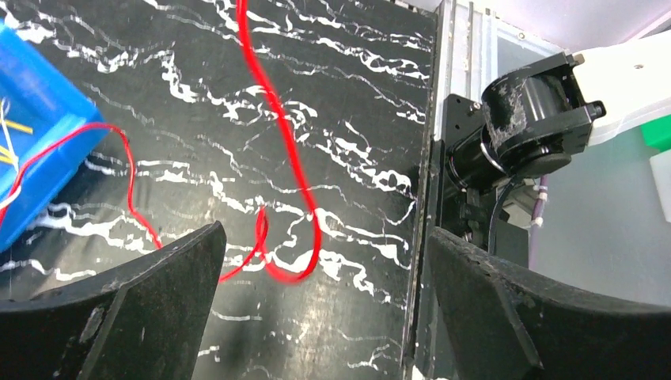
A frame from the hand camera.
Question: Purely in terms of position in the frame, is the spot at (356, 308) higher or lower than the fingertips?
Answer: The spot at (356, 308) is lower in the frame.

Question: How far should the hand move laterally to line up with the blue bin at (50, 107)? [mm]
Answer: For the blue bin at (50, 107): 208 millimetres left.

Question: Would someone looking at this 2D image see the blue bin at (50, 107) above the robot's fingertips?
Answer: Yes.

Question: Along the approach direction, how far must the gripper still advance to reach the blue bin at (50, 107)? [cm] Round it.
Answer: Looks like 13 centimetres.

